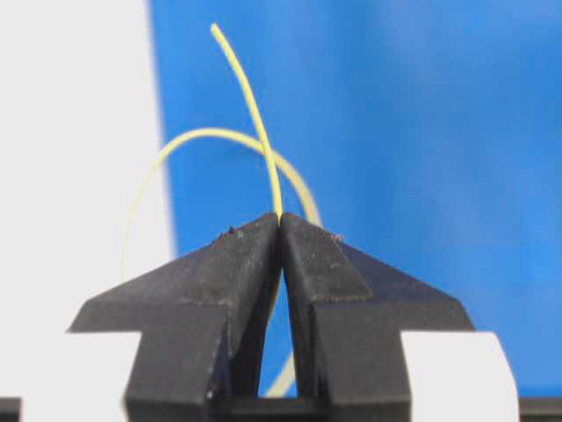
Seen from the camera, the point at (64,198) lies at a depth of 23.8 centimetres.
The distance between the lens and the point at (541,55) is 26.6 centimetres.
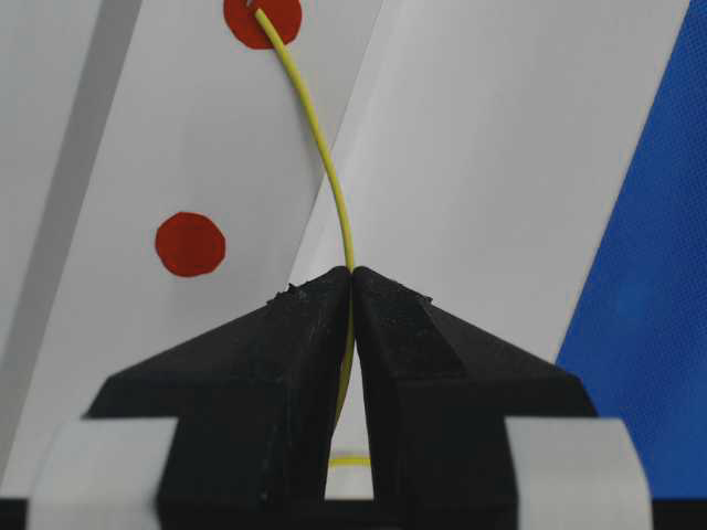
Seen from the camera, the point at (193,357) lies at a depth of 8.8 centimetres.
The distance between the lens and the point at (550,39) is 19.2 centimetres.
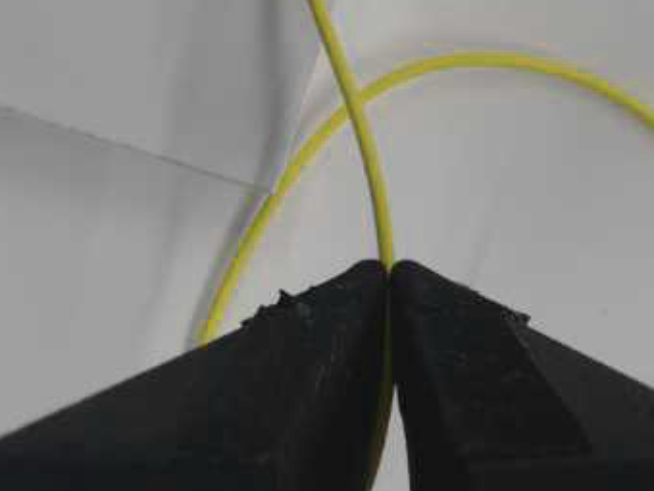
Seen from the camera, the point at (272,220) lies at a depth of 20.8 centimetres.
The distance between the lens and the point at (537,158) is 20.9 centimetres.
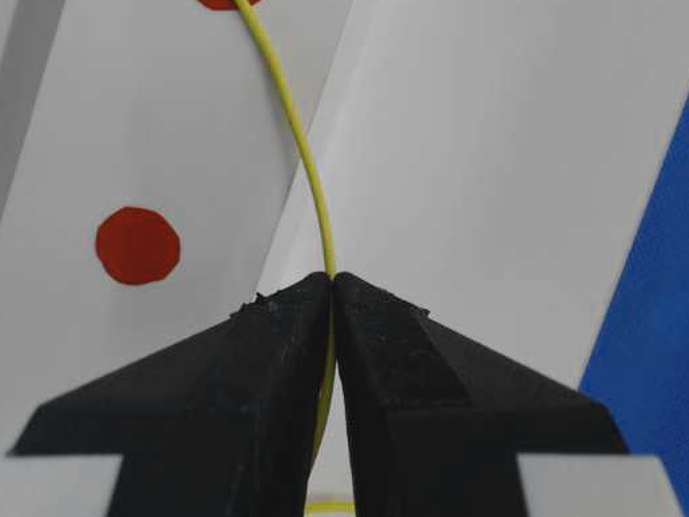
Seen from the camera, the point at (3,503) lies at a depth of 6.6 centimetres.
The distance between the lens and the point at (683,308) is 21.5 centimetres.
